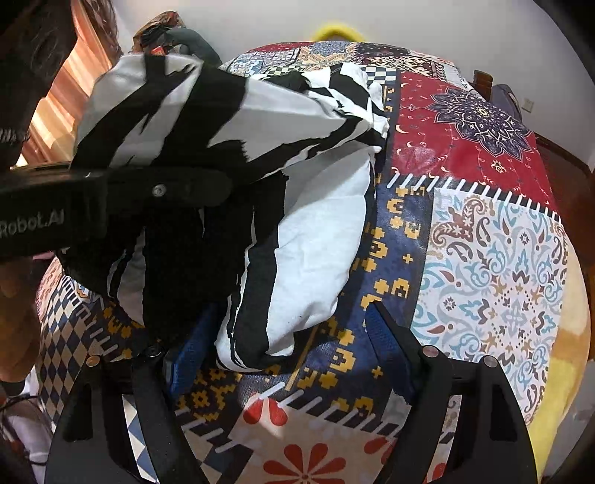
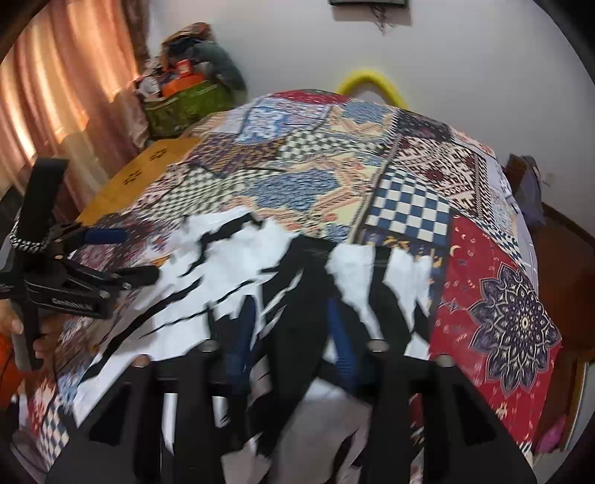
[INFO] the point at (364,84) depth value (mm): 1016
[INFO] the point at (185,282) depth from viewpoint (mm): 186
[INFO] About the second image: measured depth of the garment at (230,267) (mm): 183
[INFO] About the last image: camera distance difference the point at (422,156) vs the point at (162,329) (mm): 227
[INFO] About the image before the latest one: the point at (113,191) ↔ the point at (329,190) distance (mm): 96
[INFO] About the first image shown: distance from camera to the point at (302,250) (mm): 103
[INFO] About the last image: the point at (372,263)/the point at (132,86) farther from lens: point at (132,86)
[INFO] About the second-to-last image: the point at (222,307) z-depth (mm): 106
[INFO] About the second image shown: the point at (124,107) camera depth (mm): 1167
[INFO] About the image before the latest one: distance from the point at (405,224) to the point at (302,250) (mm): 84
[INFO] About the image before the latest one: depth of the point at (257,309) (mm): 95
